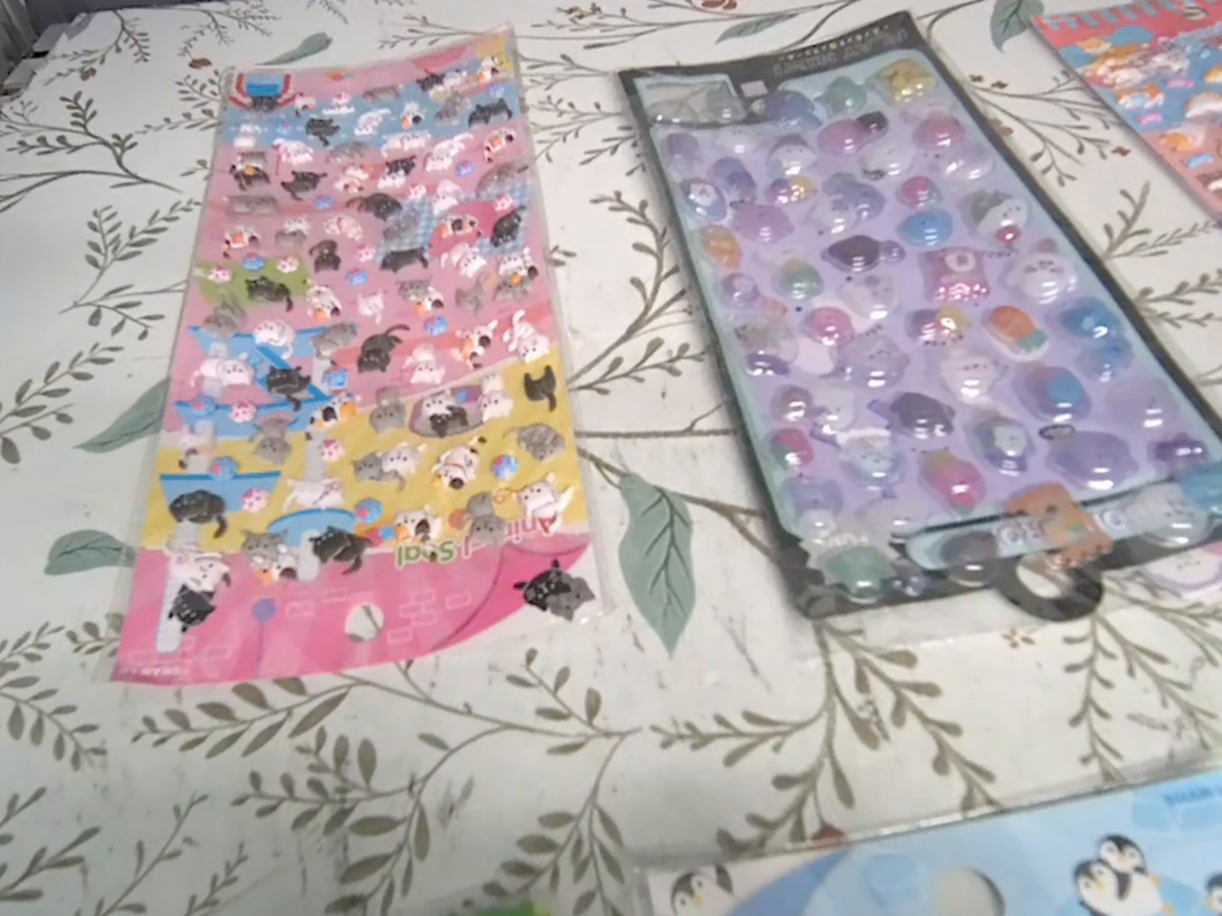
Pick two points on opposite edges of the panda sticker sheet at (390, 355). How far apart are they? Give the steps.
True span: about 9.7 cm
Endpoints: (166, 383), (560, 334)
Span in the image = sqrt((560 - 166)^2 + (383 - 334)^2) = 397 px
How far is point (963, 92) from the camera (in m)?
0.250
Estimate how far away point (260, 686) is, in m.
0.169
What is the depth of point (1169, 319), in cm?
19.9
